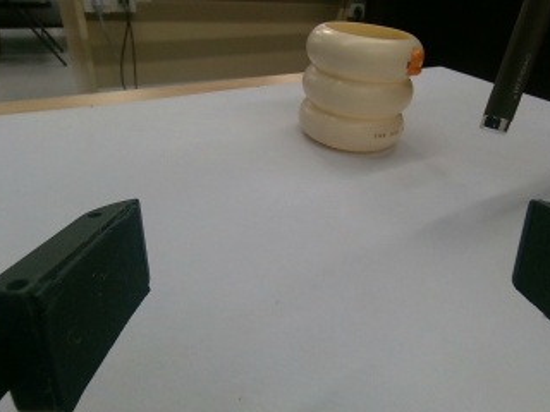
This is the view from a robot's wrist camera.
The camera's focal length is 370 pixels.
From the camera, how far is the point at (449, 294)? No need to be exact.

About 21 centimetres

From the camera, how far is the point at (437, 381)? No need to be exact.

About 16 centimetres

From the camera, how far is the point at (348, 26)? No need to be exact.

About 36 centimetres

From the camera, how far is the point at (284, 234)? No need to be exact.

About 24 centimetres

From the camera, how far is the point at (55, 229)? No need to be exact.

About 23 centimetres

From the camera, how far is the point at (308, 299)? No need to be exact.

About 20 centimetres

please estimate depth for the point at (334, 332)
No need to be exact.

About 18 centimetres

